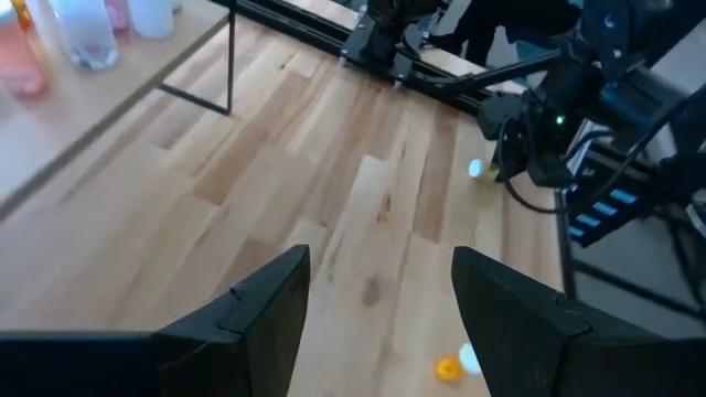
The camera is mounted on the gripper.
**displacement to the yellow bottle at pixel <451, 364>, fingertip origin, gripper axes**
8.8 centimetres to the right, then 22.7 centimetres down, then 19.0 centimetres forward

